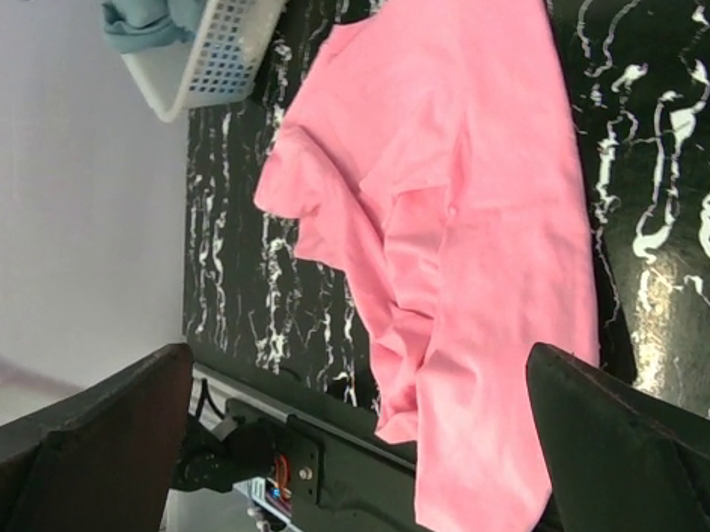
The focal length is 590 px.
(1) The pink cloth at (424, 165): how far in front of the fingers, along the direction the hand points in mm? Roughly is fine.
Solution: Looks like 304 millimeters.
(2) Does the pink cloth at (424, 165) appear on the left or right relative to the tool tip?
Solution: Easy: right.
